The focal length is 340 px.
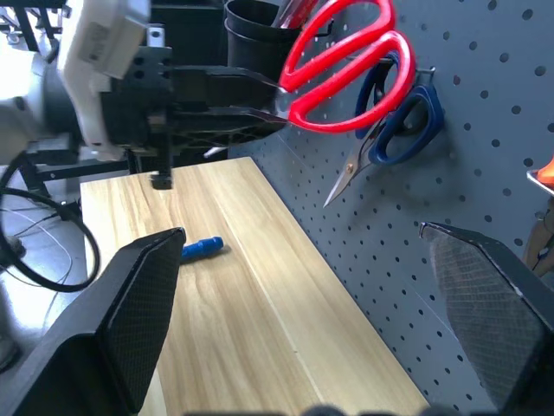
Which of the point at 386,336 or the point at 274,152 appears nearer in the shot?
the point at 386,336

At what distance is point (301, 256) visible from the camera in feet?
1.602

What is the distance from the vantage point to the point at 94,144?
20.5 centimetres

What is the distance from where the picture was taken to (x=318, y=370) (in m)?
0.355

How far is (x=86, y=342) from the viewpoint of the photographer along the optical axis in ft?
0.194

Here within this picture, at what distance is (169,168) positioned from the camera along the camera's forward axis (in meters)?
0.236

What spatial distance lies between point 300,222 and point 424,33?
0.314 metres

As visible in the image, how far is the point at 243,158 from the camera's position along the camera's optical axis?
2.199ft

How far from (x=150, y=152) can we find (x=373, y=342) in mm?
315

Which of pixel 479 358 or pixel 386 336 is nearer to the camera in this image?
pixel 479 358

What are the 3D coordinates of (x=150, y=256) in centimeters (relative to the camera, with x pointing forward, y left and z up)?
(8.0, 2.9, -1.1)

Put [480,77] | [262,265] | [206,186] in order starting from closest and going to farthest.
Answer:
[480,77], [262,265], [206,186]

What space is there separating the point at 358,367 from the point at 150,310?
340mm

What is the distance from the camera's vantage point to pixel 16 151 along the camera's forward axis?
207 millimetres

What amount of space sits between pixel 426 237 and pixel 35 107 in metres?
0.219

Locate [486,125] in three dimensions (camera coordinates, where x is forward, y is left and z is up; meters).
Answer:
(0.226, -0.142, 0.055)

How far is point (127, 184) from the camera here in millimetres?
574

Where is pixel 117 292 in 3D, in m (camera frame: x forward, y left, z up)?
(0.067, 0.031, -0.017)

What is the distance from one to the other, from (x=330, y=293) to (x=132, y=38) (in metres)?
0.364

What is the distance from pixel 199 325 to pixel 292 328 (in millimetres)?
105

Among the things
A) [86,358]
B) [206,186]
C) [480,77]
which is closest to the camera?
[86,358]

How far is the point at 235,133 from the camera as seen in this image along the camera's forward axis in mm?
232

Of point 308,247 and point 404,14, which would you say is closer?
point 404,14
